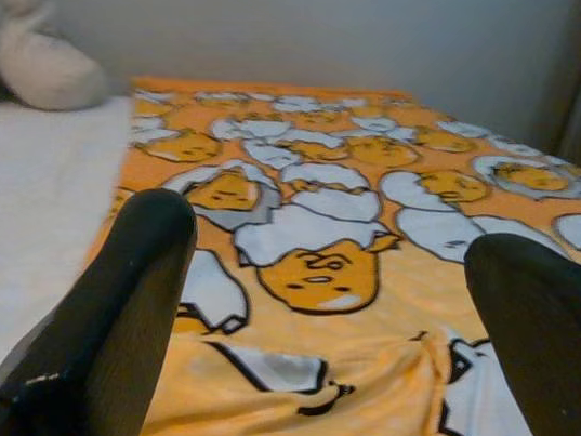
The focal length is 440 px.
Can you estimate how far pixel (176, 229) is from pixel (320, 412) (cm)? Approximately 22.2 cm.
Can you estimate how far pixel (32, 3) is from pixel (332, 148) (cm)? Approximately 69.9 cm.
Can you estimate how far pixel (387, 347) is from pixel (141, 396) (cm)? Approximately 28.2 cm.
